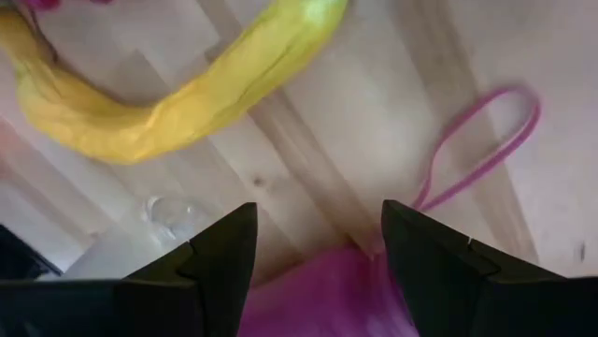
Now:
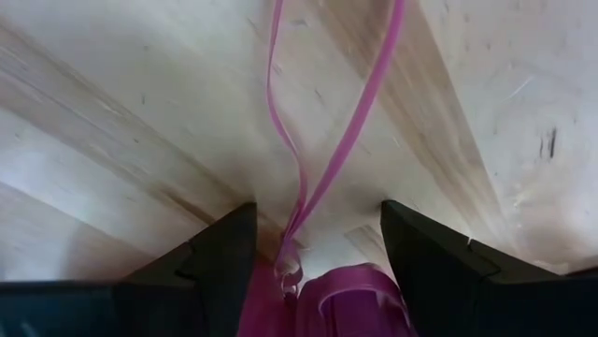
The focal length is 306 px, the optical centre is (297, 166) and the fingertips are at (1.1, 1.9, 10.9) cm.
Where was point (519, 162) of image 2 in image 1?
[560, 253]
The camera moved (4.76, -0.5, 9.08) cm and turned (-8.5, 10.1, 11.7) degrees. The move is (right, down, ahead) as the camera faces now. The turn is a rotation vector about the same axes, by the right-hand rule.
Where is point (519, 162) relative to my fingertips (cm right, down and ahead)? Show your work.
In image 1: (560, 253)
Lens distortion: small, but there's too little parallax to triangulate reliably
Depth ≈ 9.4 cm
Right of the camera = (x - centre x) * depth / focal length = (519 - 297) * 9.4 / 306 = 6.8 cm
Down from the camera = (y - centre y) * depth / focal length = (162 - 166) * 9.4 / 306 = -0.1 cm
Offset = (right, down, depth) - fingertips = (6.8, -0.1, 9.4) - (1.1, 1.9, 10.9) = (5.7, -2.0, -1.5) cm
Would the fingertips close on that exact spot? no
